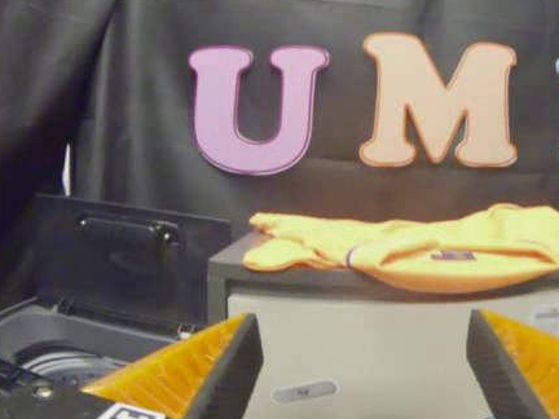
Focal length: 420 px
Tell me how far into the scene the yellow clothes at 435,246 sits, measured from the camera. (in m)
0.329 m
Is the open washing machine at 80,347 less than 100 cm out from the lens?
yes
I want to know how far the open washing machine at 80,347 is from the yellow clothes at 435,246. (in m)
0.574 m
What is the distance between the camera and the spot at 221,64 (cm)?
83.3 cm
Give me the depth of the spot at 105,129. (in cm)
83.0 cm
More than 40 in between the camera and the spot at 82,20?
no
